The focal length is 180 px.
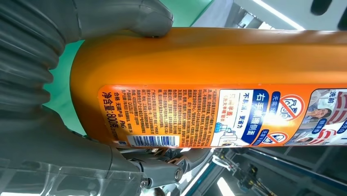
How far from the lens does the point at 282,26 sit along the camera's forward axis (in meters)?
1.396

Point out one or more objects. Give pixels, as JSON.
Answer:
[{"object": "barcode label", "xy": [154, 141]}]
